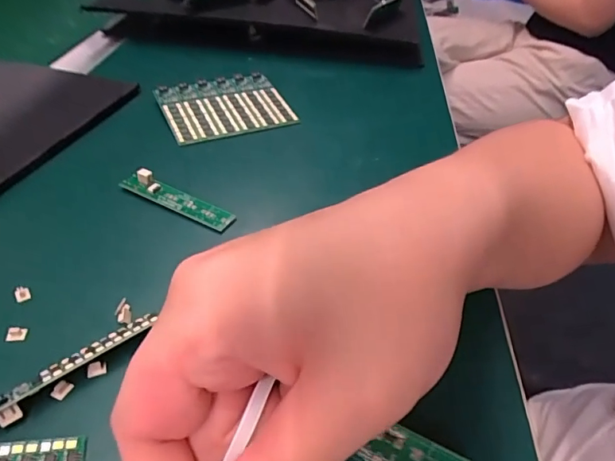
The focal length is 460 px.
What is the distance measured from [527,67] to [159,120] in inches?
31.00

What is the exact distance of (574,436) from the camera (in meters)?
0.312

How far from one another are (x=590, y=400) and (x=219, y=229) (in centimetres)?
29.6

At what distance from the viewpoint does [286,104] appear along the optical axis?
1.323 feet

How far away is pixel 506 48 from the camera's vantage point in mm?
948

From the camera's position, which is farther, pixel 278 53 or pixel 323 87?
pixel 278 53

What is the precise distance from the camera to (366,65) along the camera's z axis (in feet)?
1.609

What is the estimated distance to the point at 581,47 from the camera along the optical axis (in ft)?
2.681

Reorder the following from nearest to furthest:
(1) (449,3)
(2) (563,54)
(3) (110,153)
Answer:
(3) (110,153)
(2) (563,54)
(1) (449,3)

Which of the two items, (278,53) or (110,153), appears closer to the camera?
(110,153)

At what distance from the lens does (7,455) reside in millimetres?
170

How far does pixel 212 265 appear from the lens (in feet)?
0.365

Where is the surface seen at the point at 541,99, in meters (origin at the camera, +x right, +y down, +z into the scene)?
(0.436, -0.244, 0.853)

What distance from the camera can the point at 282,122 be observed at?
1.268ft

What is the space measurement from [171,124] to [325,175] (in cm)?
13.6

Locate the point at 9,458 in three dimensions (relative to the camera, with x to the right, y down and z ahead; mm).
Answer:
(-111, 85, 170)

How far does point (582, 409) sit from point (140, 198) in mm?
346

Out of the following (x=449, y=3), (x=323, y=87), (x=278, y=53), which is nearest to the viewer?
(x=323, y=87)

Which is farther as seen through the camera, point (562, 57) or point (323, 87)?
point (562, 57)

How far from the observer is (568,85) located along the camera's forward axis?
83.8cm

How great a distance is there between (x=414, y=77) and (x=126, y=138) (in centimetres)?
29.8

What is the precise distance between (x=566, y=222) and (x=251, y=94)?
0.277 metres

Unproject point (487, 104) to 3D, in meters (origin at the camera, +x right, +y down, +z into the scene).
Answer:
(0.348, -0.244, 0.886)
